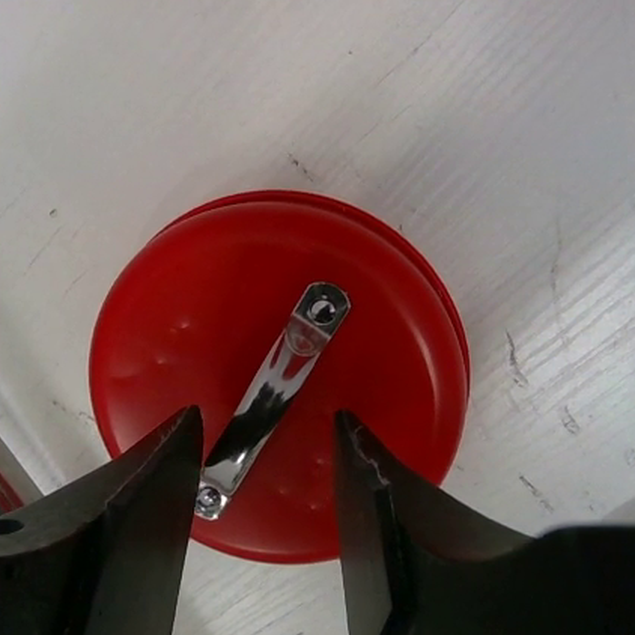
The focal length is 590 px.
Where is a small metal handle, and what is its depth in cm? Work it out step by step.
Pixel: (279, 384)
Opposite edges: (247, 389), (285, 411)
Apparent size = √((285 − 247)² + (411 − 389)²) = 44 px
Actual size ≈ 1.1 cm
Distance from the camera = focal length × actual size / apparent size = 590 × 1.1 / 44 = 14.8 cm
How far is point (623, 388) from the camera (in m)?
0.163
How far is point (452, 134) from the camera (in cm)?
15.0
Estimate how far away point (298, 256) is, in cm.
14.4
